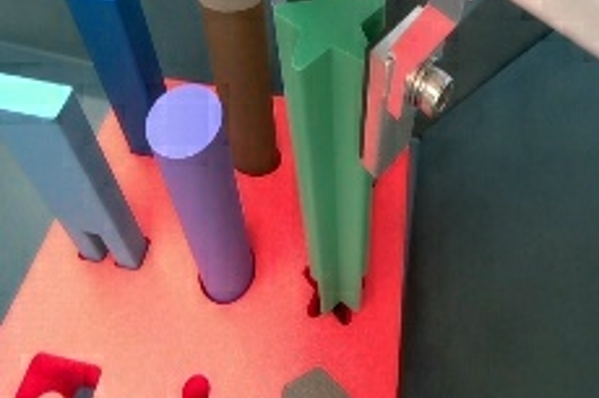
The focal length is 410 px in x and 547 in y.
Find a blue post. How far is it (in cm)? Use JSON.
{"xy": [102, 1], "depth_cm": 21.0}
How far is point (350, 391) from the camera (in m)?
0.219
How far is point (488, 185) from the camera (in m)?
0.278
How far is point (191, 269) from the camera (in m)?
0.251
